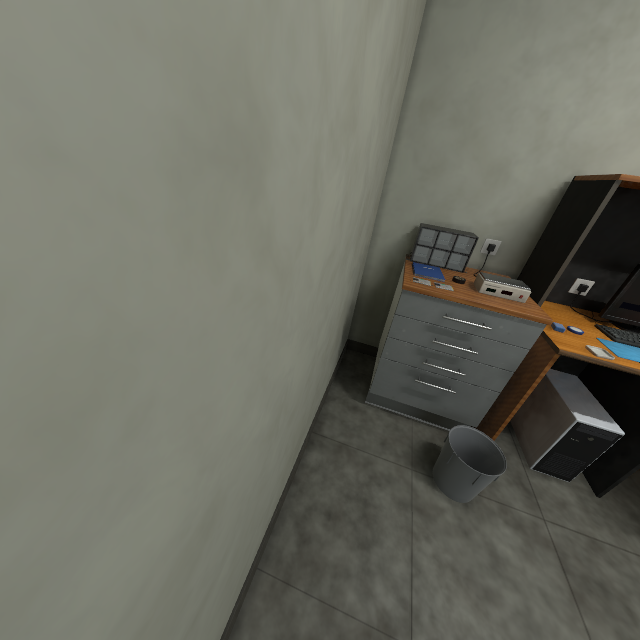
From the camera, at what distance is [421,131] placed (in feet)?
4.522

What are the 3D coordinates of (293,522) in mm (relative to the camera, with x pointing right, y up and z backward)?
(-108, -822, -1053)

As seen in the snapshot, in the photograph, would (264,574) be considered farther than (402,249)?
No

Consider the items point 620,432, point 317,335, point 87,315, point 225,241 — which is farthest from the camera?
point 620,432

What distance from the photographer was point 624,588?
1.017 metres

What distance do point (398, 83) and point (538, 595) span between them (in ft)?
6.715

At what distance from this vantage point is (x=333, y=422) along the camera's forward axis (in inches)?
58.90

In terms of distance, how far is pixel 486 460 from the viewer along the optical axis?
123.1 centimetres

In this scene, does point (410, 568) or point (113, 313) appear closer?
point (113, 313)

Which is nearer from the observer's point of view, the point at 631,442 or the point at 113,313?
the point at 113,313

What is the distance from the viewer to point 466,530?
1.115m

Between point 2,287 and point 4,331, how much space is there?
0.071 feet

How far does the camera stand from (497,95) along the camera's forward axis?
1.233 metres

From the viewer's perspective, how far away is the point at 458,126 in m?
1.325

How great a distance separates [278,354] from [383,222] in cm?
138.7

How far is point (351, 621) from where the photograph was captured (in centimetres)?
84.3

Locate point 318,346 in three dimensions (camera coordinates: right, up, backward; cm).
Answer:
(-0.5, -9.6, -94.3)

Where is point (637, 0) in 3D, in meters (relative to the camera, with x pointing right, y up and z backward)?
(1.229, 1.237, -1.004)

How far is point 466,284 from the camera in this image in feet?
4.267

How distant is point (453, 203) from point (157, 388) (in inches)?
67.03

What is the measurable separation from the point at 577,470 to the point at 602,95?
1761 mm

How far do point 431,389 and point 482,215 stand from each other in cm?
101.5

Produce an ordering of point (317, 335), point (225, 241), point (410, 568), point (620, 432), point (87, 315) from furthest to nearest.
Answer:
point (620, 432)
point (410, 568)
point (317, 335)
point (225, 241)
point (87, 315)
